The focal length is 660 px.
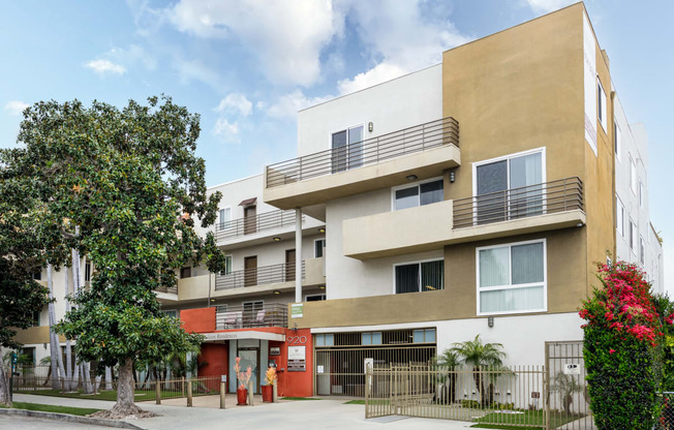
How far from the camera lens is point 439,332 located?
75.8 feet

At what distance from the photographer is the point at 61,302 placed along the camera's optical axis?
41469mm

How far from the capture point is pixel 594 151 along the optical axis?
22.6 m

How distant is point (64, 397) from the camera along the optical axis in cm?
2936

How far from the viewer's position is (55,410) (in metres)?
22.2

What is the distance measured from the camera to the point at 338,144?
27906 millimetres

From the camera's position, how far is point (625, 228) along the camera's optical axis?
28.0 meters

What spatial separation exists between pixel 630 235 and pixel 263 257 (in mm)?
18543

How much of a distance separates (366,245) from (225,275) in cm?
1453

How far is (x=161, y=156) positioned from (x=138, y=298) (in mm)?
6835

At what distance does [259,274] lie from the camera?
117ft

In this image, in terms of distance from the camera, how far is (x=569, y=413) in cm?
1825

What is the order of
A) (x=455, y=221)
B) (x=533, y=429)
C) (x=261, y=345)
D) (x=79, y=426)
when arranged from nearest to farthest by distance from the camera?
(x=533, y=429) → (x=79, y=426) → (x=455, y=221) → (x=261, y=345)

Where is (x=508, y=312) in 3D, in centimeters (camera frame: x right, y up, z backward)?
(556, -317, -2153)

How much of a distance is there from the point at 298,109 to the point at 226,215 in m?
11.7

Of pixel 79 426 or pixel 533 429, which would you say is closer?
pixel 533 429

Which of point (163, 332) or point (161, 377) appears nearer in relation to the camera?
point (163, 332)

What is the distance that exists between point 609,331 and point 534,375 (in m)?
6.39

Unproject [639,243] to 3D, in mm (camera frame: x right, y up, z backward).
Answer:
(14421, -1356, -31609)

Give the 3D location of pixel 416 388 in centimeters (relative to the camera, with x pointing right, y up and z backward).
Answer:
(232, -508, -1945)

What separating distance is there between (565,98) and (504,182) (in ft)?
10.9

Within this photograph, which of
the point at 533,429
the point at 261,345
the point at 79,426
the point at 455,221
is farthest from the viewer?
the point at 261,345
